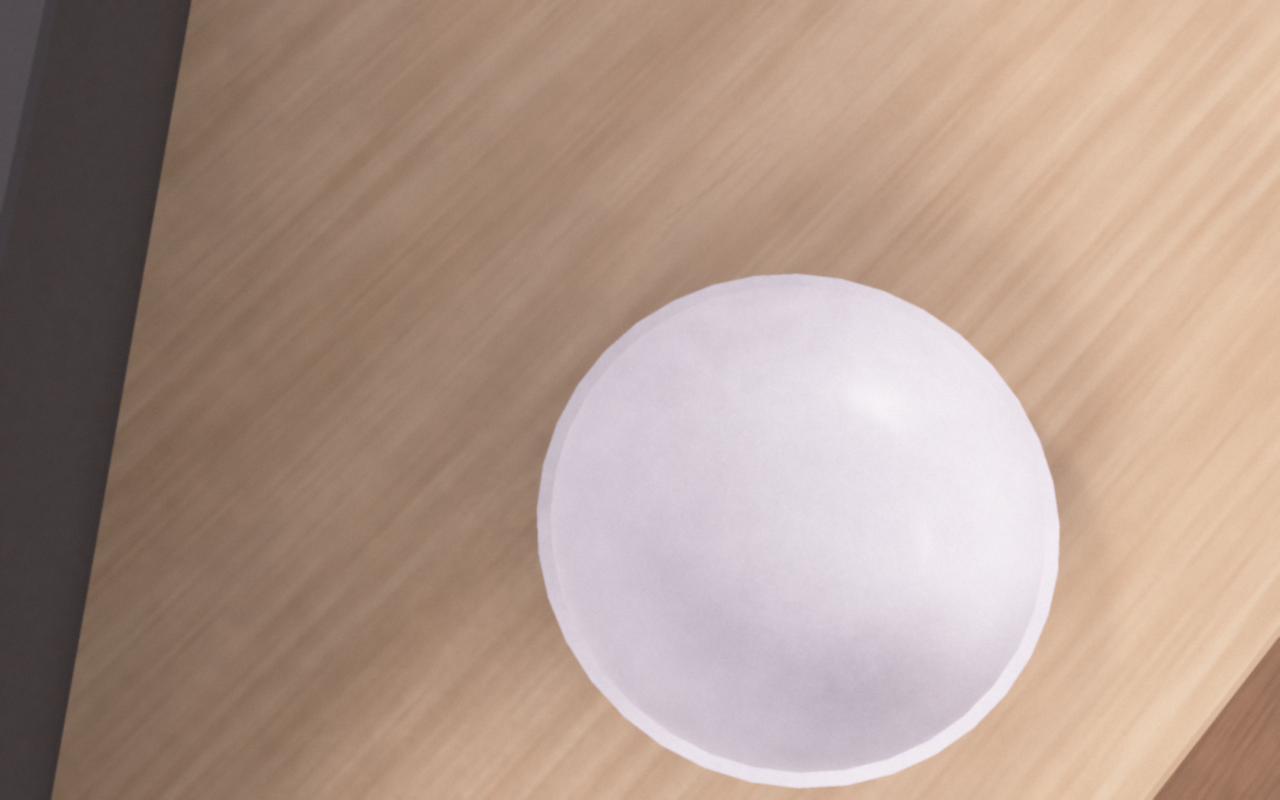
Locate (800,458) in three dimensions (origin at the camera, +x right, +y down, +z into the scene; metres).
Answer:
(0.039, 0.014, 0.356)

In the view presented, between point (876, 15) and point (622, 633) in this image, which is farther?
point (876, 15)

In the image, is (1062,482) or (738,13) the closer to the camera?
(1062,482)

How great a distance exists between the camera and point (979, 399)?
1.108ft

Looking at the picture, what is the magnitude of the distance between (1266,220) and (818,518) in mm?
144

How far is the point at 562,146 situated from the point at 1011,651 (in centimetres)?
17.1

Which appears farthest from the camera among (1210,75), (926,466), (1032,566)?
(1210,75)

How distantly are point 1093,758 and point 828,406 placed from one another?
102 mm

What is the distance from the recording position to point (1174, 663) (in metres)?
0.348

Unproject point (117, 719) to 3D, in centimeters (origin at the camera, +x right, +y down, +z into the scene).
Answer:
(-12.1, 7.4, 33.9)

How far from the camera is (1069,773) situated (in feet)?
1.115

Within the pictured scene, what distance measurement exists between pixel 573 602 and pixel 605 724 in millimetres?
36

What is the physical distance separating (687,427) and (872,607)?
0.201ft

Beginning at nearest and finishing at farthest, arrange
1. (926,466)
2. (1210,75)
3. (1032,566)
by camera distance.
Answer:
(1032,566) → (926,466) → (1210,75)

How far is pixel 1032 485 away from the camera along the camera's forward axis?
1.076 feet

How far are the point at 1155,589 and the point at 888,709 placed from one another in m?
0.076

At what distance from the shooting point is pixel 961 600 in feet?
1.113

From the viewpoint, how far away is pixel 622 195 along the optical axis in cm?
38.0

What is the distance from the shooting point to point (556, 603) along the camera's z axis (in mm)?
315

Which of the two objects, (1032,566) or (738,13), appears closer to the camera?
(1032,566)

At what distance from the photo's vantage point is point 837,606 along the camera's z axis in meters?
0.346

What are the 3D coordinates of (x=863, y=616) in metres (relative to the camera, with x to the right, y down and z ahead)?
(0.053, 0.051, 0.346)

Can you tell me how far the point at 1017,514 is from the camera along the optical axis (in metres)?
0.333
